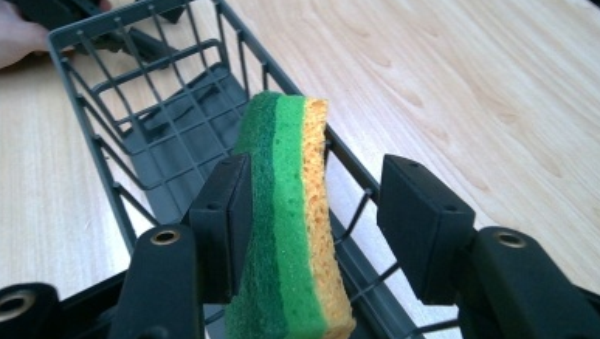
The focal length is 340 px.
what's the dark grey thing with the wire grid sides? It's a wire basket.
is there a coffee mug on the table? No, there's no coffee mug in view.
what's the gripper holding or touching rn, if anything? a sponge
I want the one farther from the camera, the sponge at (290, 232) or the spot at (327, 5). the spot at (327, 5)
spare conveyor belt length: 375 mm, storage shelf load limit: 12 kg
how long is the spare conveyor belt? 375 mm
